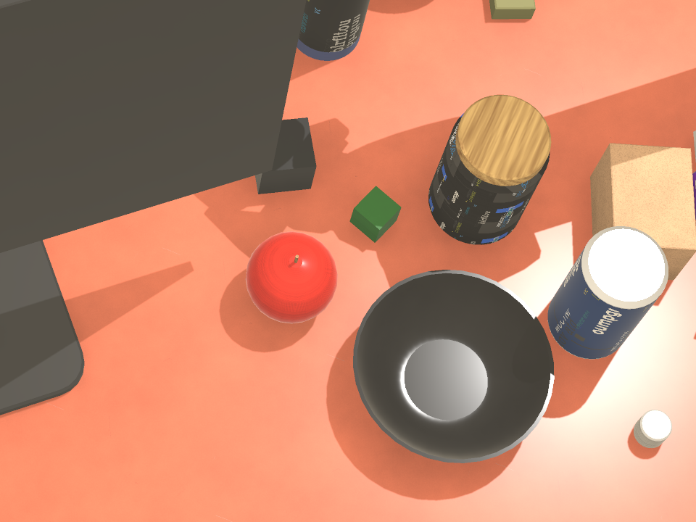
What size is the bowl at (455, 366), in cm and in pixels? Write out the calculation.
Real size ~ 15.5 cm
Opposite edges: (353, 366), (553, 366)
Size in pixels = 553 - 353 = 200 px
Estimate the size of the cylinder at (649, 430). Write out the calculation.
Real size ~ 3.1 cm
Opposite edges: (638, 442), (666, 414)
Size in pixels = sqrt((666 - 638)**2 + (442 - 414)**2) = 40 px
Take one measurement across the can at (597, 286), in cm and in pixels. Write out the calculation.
Real size ~ 6.4 cm
Opposite edges: (571, 269), (643, 317)
Size in pixels = sqrt((643 - 571)**2 + (317 - 269)**2) = 87 px
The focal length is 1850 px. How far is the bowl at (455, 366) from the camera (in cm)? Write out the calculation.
Depth = focal length * real size / size in pixels = 1850 * 15.5 / 200 = 143.4 cm
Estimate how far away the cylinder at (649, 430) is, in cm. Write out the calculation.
Depth = focal length * real size / size in pixels = 1850 * 3.1 / 40 = 143.4 cm
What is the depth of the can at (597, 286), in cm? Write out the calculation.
Depth = focal length * real size / size in pixels = 1850 * 6.4 / 87 = 136.1 cm
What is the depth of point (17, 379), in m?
1.397
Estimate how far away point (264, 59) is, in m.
1.199
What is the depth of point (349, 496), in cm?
140.4
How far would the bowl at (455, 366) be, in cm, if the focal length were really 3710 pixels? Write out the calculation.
Depth = focal length * real size / size in pixels = 3710 * 15.5 / 200 = 287.5 cm
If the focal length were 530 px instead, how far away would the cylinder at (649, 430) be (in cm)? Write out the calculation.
Depth = focal length * real size / size in pixels = 530 * 3.1 / 40 = 41.1 cm
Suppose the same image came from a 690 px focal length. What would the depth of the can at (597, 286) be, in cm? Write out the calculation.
Depth = focal length * real size / size in pixels = 690 * 6.4 / 87 = 50.8 cm
